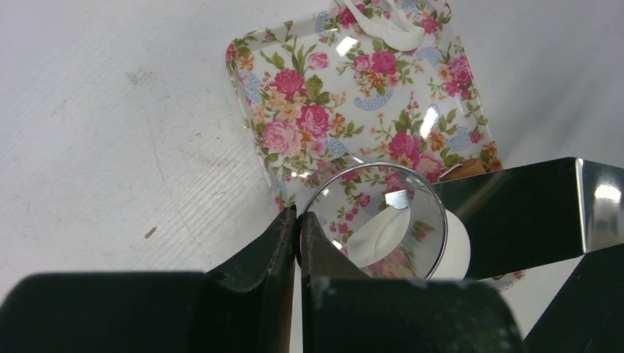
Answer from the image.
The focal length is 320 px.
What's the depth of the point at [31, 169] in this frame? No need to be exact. roughly 25 cm
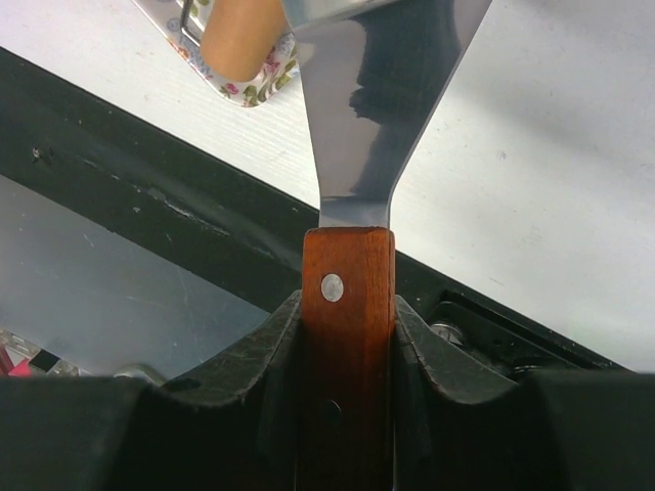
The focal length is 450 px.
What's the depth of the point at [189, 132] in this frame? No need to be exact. roughly 29 cm
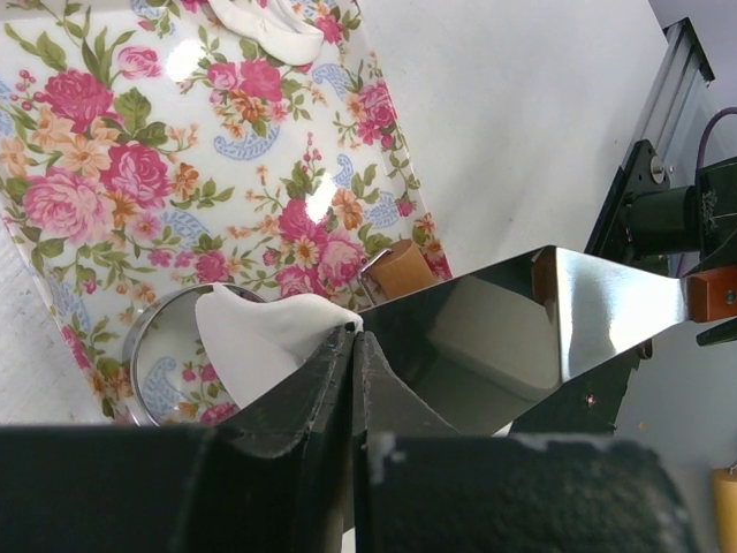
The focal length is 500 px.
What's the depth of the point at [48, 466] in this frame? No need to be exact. roughly 3 cm
